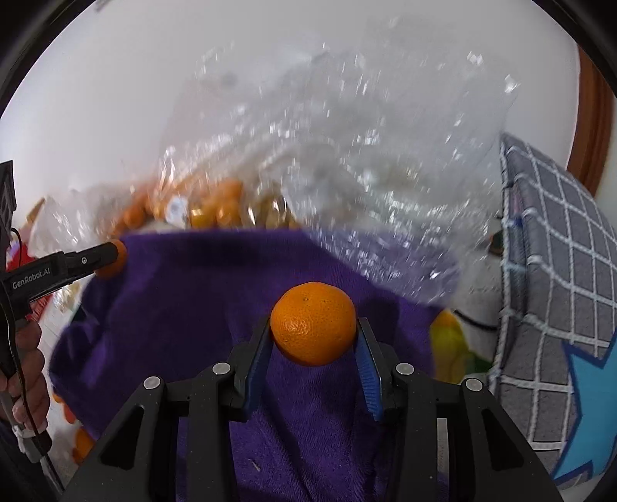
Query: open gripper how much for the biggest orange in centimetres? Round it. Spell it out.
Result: Four centimetres.
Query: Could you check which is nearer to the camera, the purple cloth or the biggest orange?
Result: The biggest orange.
